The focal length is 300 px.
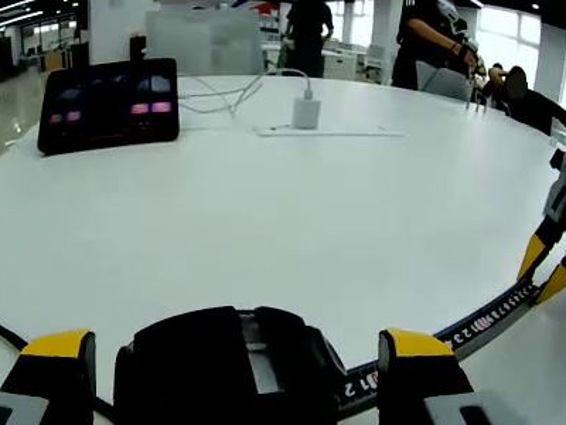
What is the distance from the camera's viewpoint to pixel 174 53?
0.90 meters

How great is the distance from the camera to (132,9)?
3257mm

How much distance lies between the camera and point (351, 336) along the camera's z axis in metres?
0.19

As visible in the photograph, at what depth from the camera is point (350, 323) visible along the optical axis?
0.20 m

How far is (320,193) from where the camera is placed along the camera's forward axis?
33.5 cm

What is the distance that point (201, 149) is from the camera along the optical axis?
15.88 inches

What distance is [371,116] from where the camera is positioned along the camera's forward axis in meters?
0.66

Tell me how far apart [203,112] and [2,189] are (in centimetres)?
40.2

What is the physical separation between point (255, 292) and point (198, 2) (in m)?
6.18

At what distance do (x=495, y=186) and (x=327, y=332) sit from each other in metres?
0.44

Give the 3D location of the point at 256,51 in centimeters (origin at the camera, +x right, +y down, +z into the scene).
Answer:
(-8.6, -60.6, 101.3)

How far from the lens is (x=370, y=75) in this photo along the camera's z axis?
4924 mm

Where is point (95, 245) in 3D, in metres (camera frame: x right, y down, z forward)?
(-0.159, 0.030, 0.218)

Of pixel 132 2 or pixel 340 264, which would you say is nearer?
pixel 340 264

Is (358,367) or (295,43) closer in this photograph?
(358,367)

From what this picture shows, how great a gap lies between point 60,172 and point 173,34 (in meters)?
0.82

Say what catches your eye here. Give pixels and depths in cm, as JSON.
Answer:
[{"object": "case", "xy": [228, 393], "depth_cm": 6.8}]

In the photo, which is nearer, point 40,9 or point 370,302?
point 370,302
